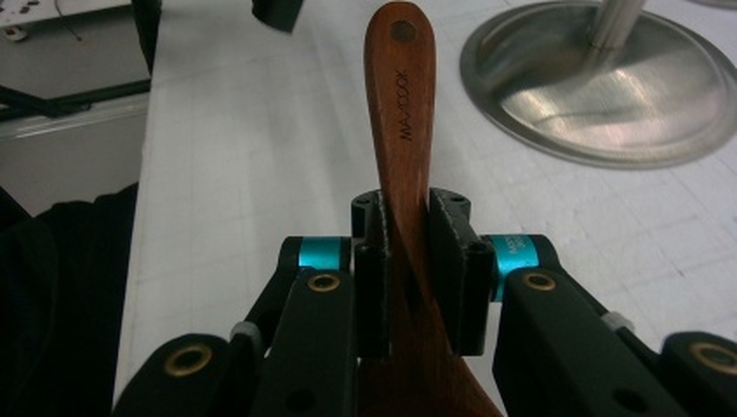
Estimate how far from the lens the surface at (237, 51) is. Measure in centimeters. The depth is 25.5 cm.
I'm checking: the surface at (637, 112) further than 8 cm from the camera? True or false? True
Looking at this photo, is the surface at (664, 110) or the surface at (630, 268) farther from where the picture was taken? The surface at (664, 110) is the farther one.
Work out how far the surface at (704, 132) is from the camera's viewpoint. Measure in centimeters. 18.1 cm.
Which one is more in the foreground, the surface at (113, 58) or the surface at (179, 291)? It's the surface at (179, 291).
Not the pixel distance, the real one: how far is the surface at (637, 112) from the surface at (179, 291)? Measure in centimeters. ~23.4 cm
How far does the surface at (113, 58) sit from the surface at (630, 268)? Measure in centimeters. Approximately 173.6 cm.
